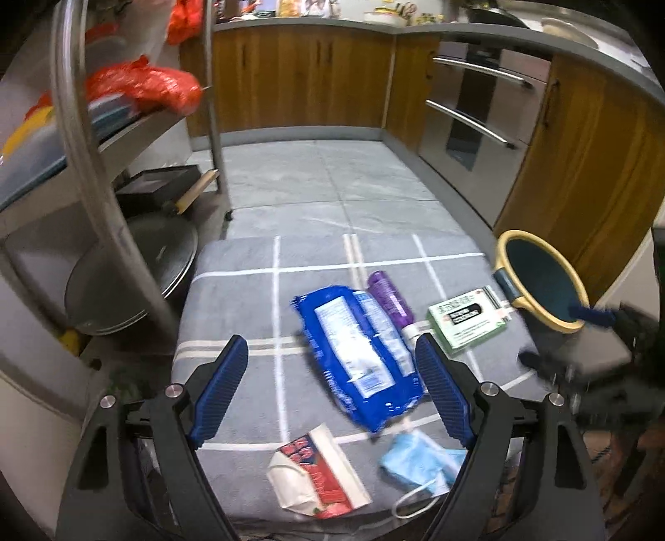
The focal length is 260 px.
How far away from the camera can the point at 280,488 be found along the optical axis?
16.9 cm

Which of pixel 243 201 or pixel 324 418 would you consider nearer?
pixel 324 418

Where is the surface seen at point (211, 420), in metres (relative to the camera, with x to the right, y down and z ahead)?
(-0.039, 0.049, 0.068)

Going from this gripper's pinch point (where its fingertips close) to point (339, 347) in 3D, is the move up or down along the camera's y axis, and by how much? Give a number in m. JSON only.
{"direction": "down", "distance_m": 0.046}

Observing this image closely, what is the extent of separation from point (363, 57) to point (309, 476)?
5.493ft

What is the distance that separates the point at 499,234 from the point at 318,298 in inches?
28.06

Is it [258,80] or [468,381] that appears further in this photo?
[258,80]

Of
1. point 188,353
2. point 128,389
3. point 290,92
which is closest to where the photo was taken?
point 188,353

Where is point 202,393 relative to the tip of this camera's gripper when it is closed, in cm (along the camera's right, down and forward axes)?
(-4.2, 0.5, -6.0)

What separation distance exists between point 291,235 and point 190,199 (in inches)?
13.43

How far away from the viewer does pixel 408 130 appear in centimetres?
115.1

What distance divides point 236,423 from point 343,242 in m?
0.32

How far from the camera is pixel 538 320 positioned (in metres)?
0.32

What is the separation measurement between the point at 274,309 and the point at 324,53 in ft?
4.69

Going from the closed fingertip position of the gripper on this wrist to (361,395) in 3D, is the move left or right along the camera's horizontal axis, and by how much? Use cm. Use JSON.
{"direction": "right", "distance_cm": 3.2}

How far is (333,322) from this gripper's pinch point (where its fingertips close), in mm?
148

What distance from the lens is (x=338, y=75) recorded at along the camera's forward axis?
3.738 ft

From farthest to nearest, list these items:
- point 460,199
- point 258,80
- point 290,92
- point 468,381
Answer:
point 290,92, point 258,80, point 460,199, point 468,381

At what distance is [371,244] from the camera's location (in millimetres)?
431

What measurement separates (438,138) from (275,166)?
76.9cm

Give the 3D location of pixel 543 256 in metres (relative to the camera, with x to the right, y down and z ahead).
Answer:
(0.507, -0.039, 0.449)

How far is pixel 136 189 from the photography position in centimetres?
60.7

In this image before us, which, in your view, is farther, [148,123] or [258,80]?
[258,80]

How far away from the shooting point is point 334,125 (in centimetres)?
138.4

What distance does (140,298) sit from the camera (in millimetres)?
263

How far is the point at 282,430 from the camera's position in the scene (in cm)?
22.6

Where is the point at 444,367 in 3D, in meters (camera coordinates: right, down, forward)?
(0.043, 0.035, 0.084)
